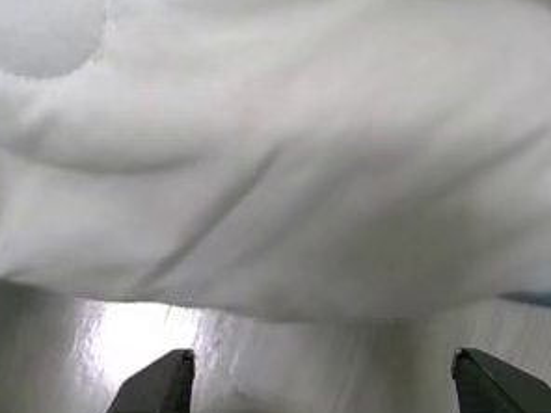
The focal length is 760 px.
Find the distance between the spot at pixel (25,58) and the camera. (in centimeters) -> 17.5 centimeters
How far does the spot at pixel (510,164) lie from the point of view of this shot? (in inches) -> 8.2 inches
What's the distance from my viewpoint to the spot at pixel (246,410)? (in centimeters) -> 58.6 centimeters
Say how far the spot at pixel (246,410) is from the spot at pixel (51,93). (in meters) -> 0.450 meters
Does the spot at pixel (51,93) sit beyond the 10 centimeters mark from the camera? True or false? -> true
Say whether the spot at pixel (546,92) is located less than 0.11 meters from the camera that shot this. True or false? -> false
